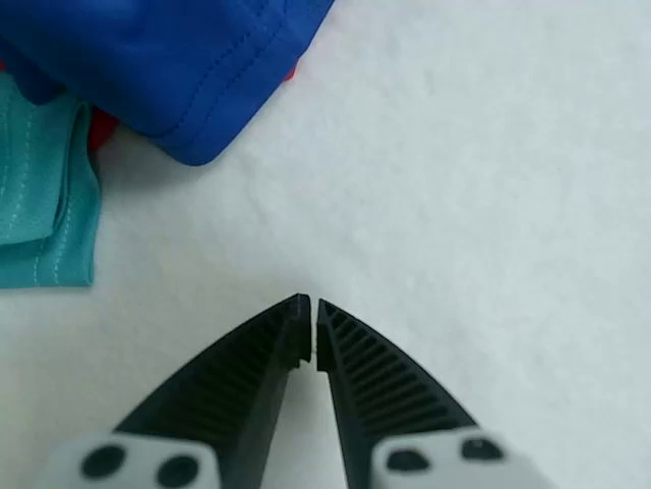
1. How far from the camera would you say the point at (390, 211) is (cm)? Return JSON.
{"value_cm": 16.7}
2. Range to the point at (139, 161) (cm)? Return JSON.
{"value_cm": 17.5}
3. How far does the point at (128, 365) lie from the point of view of this shot (cm)? Return JSON.
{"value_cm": 16.7}
4. I'd like the distance from the camera to the point at (272, 185). Measure in cm. Return JSON.
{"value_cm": 17.1}
5. Depth estimate for the point at (487, 312), please. Measure in cm. Return JSON.
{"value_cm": 16.2}
